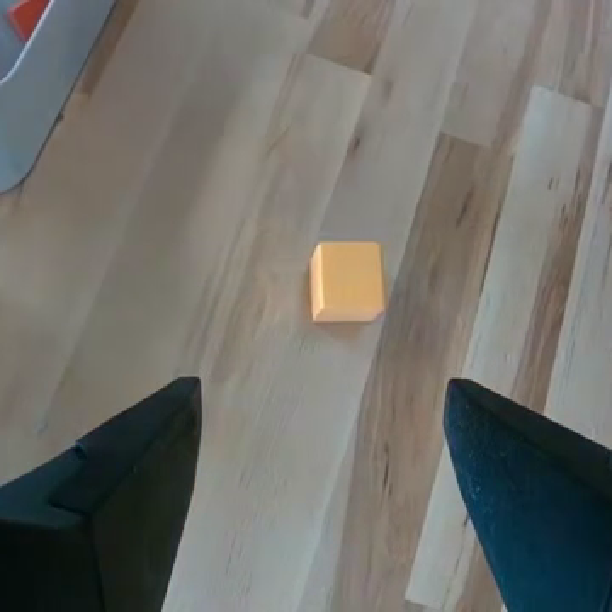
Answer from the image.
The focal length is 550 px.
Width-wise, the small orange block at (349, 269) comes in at 0.031 m.
